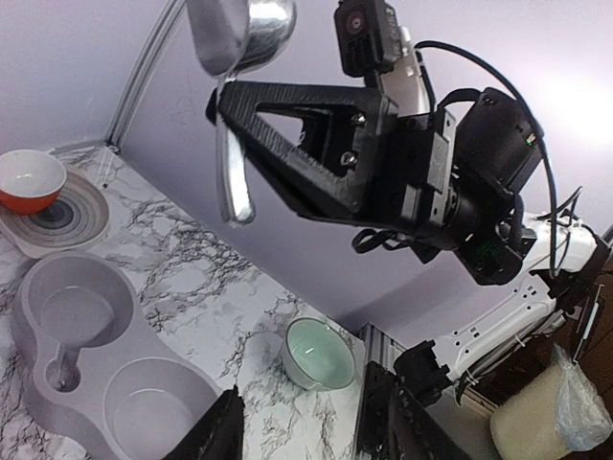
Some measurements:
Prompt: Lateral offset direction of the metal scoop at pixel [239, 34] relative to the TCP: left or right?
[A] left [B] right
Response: [A]

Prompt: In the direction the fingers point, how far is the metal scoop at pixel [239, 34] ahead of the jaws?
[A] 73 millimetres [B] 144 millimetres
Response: [A]

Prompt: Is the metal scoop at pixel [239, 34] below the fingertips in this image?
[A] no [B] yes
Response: [A]

